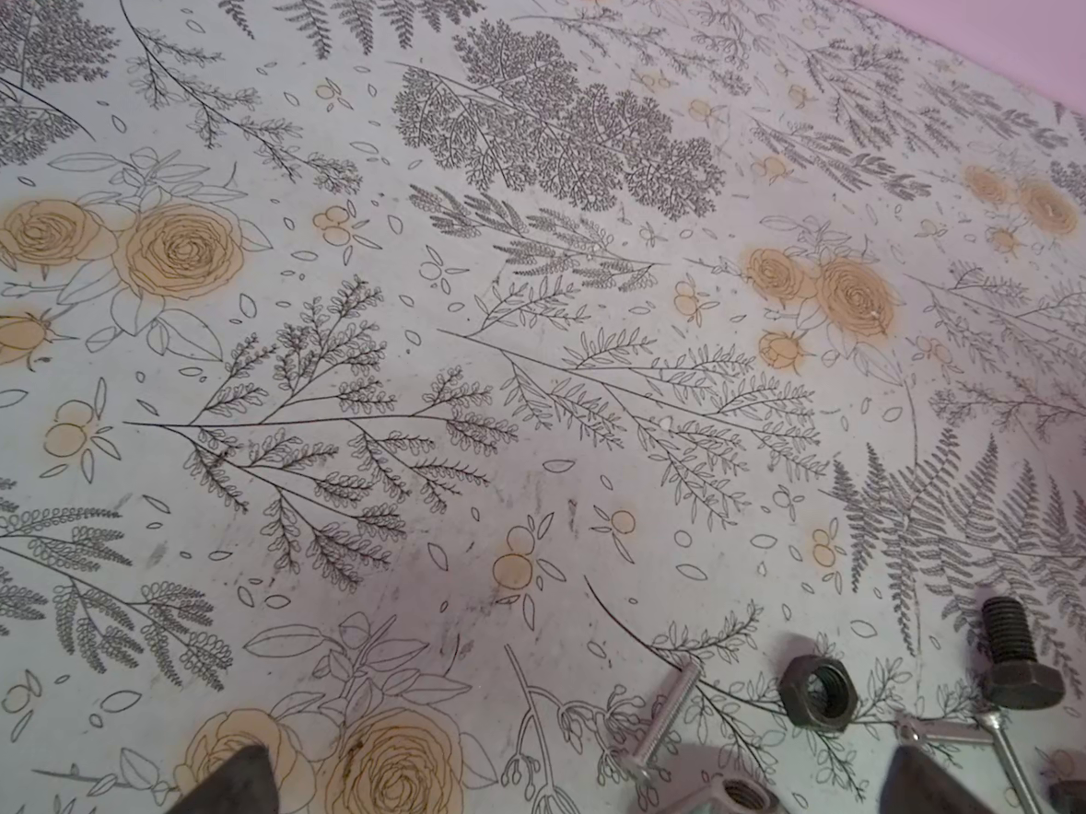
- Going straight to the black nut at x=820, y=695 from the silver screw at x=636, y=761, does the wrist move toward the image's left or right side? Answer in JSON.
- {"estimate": "right"}
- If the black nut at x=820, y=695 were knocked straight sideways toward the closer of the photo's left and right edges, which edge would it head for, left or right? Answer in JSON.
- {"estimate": "right"}
